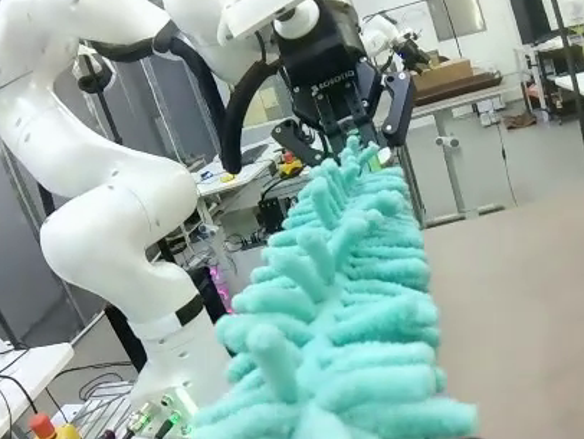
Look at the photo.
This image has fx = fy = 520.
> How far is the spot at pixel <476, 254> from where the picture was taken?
The z-distance from the camera to the spot at pixel <476, 254> is 70 centimeters.
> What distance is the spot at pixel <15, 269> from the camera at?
The spot at pixel <15, 269> sits 328 centimeters from the camera.
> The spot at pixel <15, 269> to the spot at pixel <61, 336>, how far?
The distance of the spot at pixel <15, 269> from the spot at pixel <61, 336> is about 63 centimeters.
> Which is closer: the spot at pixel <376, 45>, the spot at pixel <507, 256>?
In the comparison between the spot at pixel <376, 45> and the spot at pixel <507, 256>, the closer to the camera is the spot at pixel <507, 256>.
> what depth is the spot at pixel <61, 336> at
The spot at pixel <61, 336> appears at a camera distance of 357 centimeters.
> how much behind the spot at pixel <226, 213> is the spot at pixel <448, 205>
Taking the spot at pixel <226, 213> as the reference, the spot at pixel <448, 205> is farther away by 86 centimeters.
